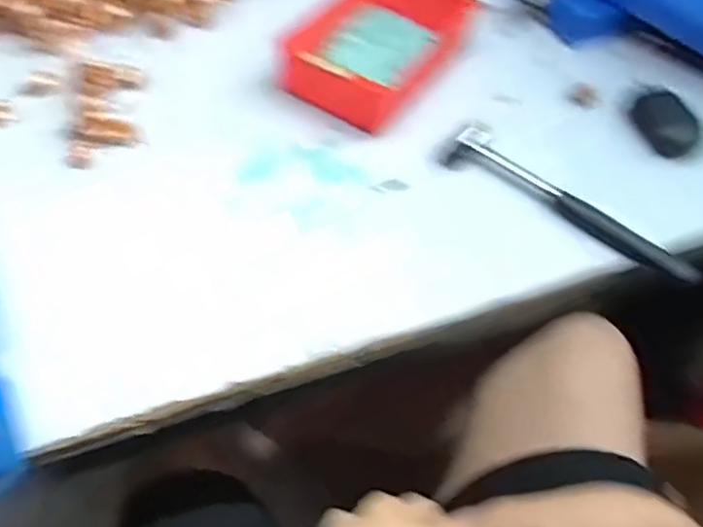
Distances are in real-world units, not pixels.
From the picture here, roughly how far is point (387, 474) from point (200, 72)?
0.520 m

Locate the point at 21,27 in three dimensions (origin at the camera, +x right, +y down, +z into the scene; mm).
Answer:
(-354, -253, 646)

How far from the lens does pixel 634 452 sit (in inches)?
23.00

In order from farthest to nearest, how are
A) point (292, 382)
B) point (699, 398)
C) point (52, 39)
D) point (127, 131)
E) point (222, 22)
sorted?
point (699, 398) → point (222, 22) → point (52, 39) → point (127, 131) → point (292, 382)

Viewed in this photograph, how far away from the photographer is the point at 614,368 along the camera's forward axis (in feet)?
1.941

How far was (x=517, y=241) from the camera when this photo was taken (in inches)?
25.05

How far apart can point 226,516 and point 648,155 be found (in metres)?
0.572

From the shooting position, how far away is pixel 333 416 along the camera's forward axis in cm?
78.2

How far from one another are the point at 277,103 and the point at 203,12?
0.580 feet

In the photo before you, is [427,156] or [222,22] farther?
[222,22]

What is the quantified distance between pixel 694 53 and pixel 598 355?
0.373 m

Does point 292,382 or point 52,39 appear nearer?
point 292,382

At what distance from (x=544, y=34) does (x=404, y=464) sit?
524 mm

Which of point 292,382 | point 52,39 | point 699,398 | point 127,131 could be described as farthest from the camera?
point 699,398

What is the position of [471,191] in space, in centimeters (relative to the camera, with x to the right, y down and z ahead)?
(11.0, -6.9, 63.5)

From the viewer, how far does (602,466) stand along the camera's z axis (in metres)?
0.566

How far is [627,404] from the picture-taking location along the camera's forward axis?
1.943ft

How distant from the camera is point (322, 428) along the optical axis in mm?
791

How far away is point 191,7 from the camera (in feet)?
2.339

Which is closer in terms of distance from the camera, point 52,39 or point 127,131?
point 127,131

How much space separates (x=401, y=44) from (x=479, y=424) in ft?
1.323

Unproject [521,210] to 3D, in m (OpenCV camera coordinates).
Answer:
(0.153, -0.048, 0.618)

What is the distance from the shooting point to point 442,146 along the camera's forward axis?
2.057 feet
